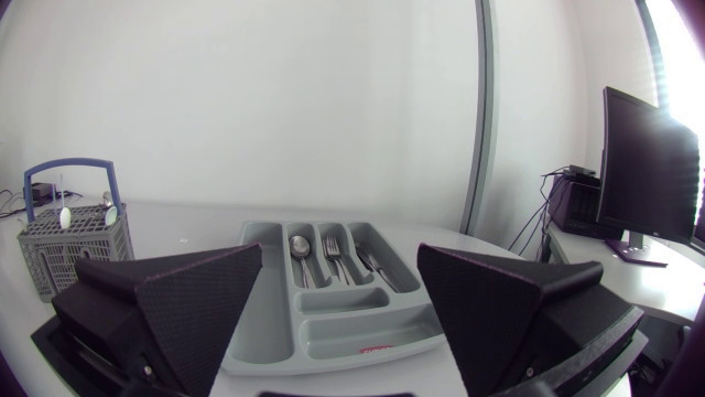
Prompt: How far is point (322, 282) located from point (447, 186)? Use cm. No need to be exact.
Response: 70

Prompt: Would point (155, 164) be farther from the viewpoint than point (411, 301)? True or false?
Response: True

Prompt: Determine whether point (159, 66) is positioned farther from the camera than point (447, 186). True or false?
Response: False

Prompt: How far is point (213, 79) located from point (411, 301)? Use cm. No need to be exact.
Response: 80

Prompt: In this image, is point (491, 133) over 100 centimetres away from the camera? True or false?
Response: False

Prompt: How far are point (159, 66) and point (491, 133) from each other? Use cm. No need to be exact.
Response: 108

